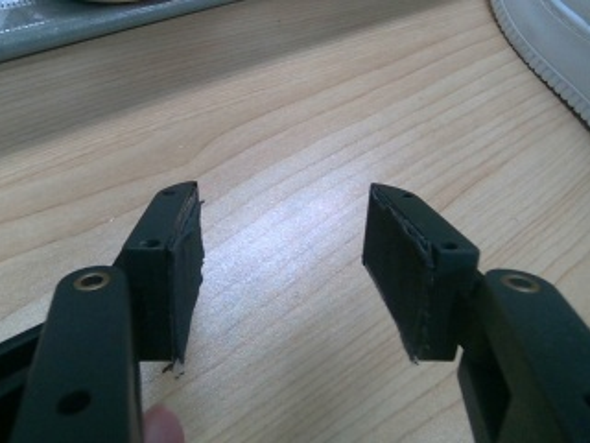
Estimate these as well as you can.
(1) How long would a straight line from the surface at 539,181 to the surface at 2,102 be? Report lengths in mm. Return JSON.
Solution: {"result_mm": 229}
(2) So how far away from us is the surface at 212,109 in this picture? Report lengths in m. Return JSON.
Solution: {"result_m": 0.164}
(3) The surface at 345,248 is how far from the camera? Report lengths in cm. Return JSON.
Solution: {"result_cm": 14.8}
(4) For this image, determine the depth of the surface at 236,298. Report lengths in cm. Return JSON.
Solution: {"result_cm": 12.8}
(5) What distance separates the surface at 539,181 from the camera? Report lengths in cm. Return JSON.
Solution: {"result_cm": 19.4}
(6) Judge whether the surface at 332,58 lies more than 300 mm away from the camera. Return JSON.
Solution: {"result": false}
